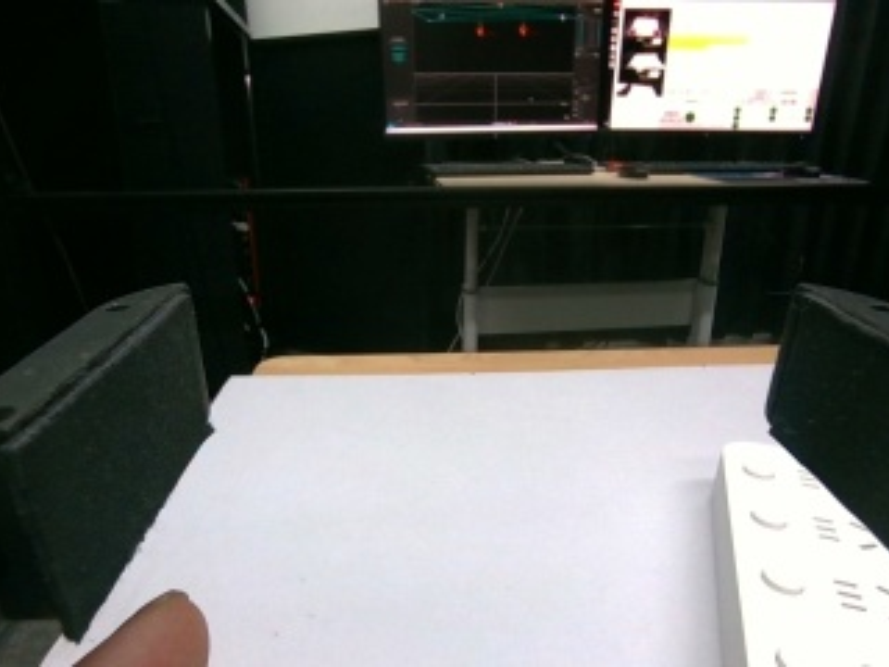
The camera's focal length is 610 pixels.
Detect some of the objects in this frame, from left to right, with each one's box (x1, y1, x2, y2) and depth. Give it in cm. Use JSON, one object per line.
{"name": "white desk", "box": [44, 347, 772, 667], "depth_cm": 33.1}
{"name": "computer monitor", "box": [378, 0, 606, 136], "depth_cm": 175.4}
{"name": "computer keyboard", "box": [422, 161, 595, 178], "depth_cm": 170.5}
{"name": "white desk", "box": [436, 170, 756, 353], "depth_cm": 203.1}
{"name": "computer monitor", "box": [603, 0, 836, 133], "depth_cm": 178.9}
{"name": "computer keyboard", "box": [625, 161, 820, 175], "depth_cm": 172.1}

